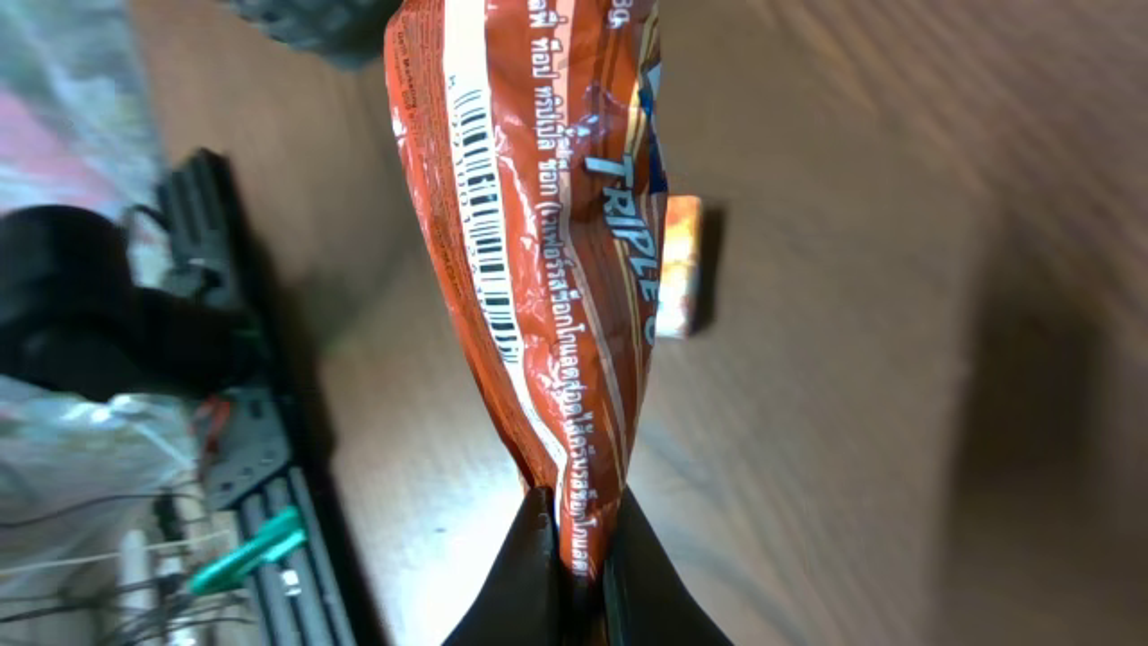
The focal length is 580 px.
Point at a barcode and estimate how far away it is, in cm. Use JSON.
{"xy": [472, 128], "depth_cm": 7.4}
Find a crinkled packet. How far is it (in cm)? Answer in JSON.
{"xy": [524, 74], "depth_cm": 6.9}
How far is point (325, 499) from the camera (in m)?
0.368
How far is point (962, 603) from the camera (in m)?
0.240
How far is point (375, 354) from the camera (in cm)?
38.9
